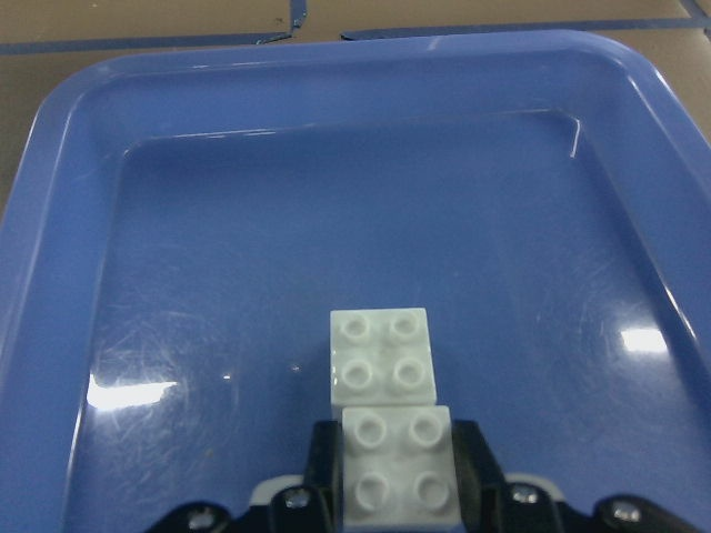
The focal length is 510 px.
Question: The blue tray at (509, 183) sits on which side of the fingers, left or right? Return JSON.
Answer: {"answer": "right"}

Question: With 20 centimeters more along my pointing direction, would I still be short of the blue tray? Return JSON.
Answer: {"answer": false}

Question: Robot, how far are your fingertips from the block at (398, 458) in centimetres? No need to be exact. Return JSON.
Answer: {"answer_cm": 2}

